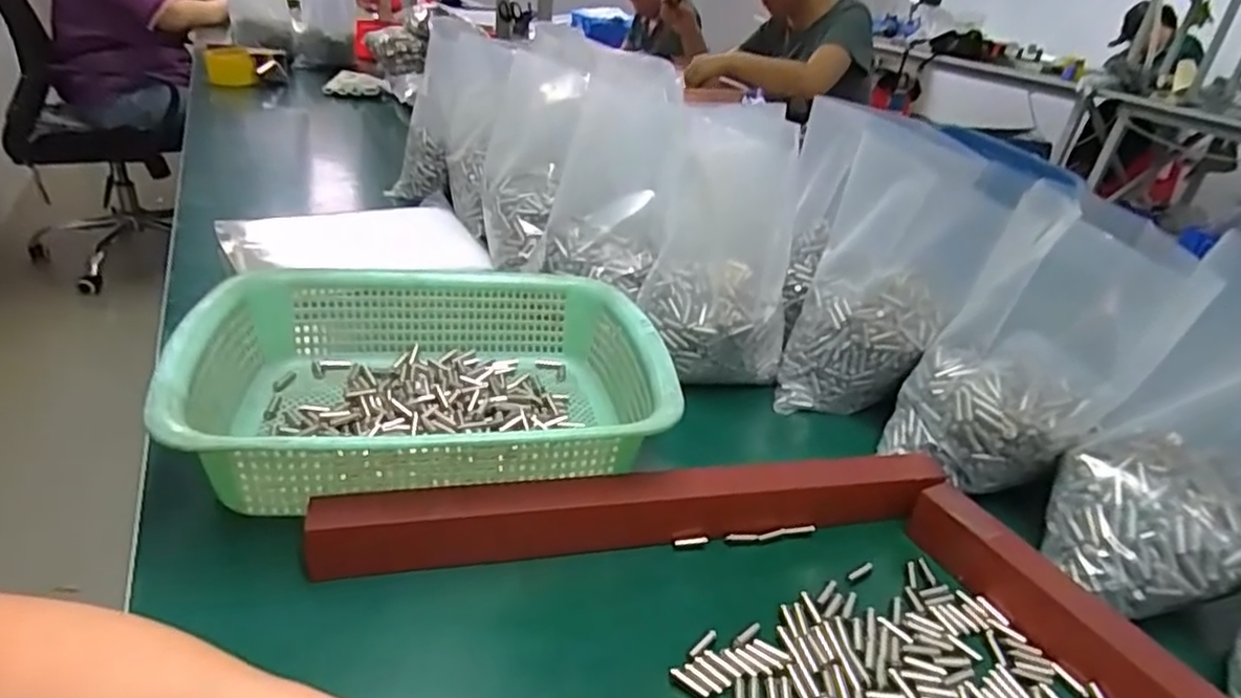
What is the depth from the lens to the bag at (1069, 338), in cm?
48.0
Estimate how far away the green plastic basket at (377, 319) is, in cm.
47.5
